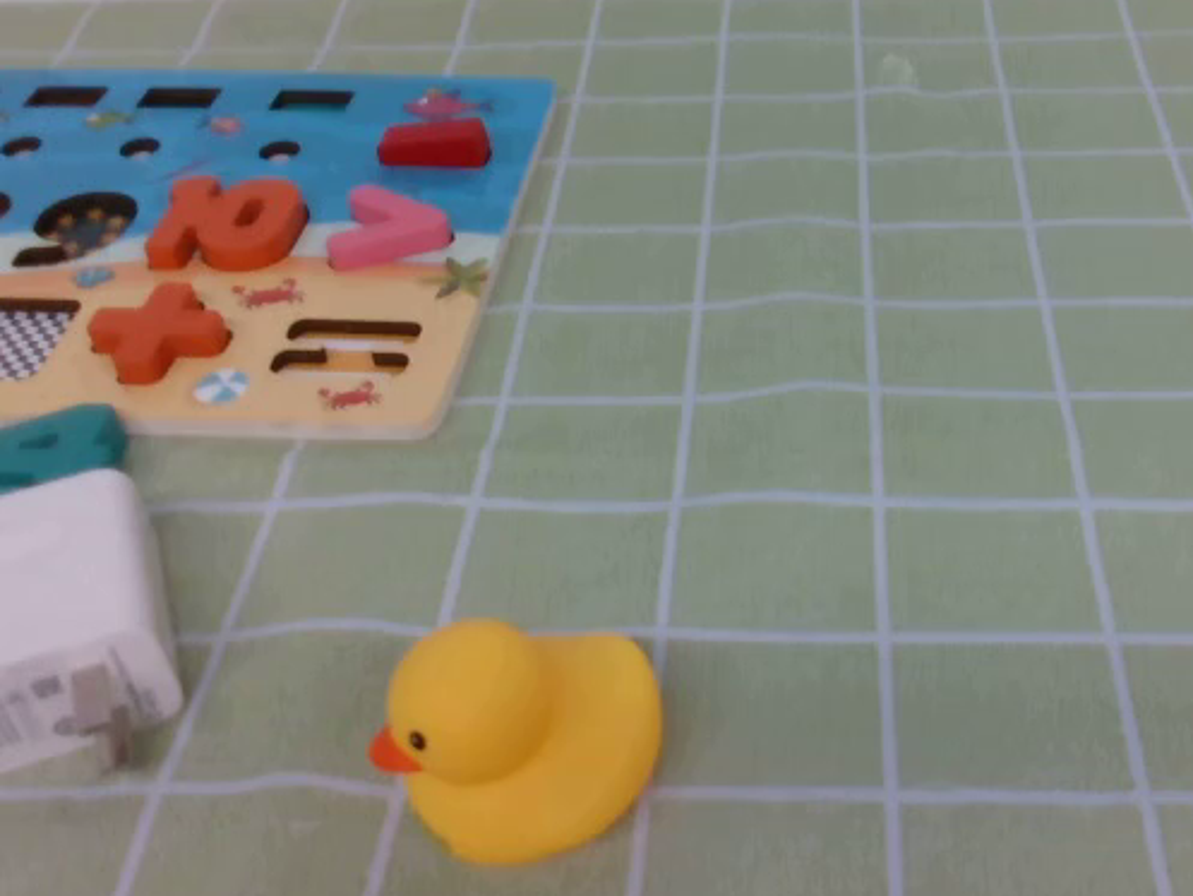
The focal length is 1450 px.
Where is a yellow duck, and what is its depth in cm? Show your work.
Location: (519, 736)
Opposite edges: (385, 729), (654, 762)
Size in pixels = √((654 − 385)² + (762 − 729)²) = 271 px
Real size ≈ 5.2 cm
Distance from the camera = focal length × real size / size in pixels = 1450 × 5.2 / 271 = 27.8 cm
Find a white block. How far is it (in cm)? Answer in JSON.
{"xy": [82, 584], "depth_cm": 30.8}
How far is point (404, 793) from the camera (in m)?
0.297
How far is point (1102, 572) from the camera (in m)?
0.335
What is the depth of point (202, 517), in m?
0.352
